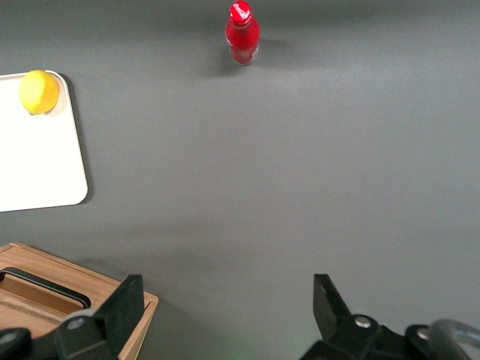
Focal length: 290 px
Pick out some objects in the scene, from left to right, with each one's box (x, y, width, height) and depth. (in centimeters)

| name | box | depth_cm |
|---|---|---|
| white tray | [0, 71, 88, 141] | 57.9 |
| wooden box | [0, 243, 158, 117] | 49.3 |
| yellow lemon | [19, 70, 40, 45] | 51.2 |
| red bottle | [225, 0, 35, 64] | 39.7 |

